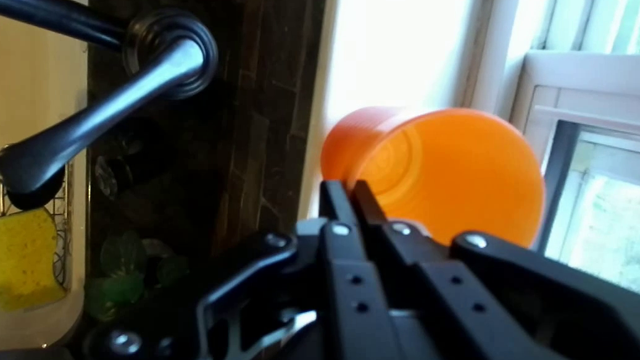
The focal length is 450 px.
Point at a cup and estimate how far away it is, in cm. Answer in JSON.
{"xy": [461, 170], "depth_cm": 20.0}
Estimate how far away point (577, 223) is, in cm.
27.8
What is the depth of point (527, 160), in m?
0.18
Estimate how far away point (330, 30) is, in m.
0.23
